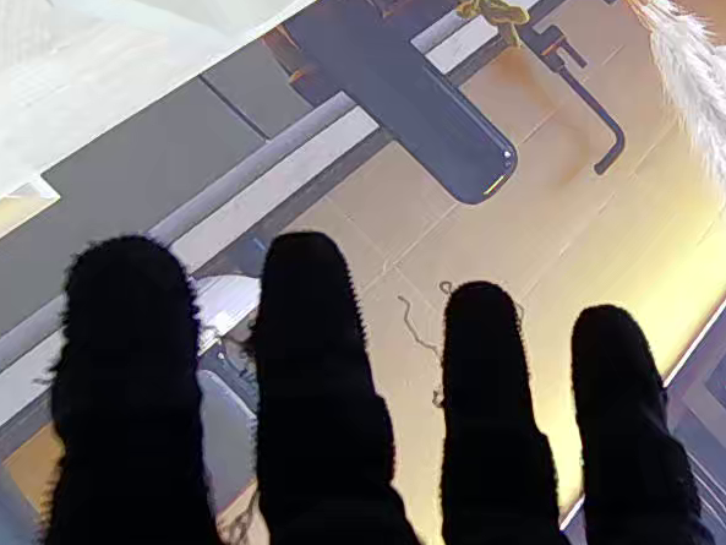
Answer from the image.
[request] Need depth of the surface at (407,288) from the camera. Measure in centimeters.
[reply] 55.5 cm or so.
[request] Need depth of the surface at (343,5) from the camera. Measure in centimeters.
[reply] 60.4 cm or so.
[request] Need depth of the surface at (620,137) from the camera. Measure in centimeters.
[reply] 64.5 cm or so.
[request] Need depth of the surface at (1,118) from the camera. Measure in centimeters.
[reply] 37.5 cm or so.
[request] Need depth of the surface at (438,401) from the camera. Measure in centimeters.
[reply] 54.3 cm or so.
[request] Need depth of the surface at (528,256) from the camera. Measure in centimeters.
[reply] 58.9 cm or so.
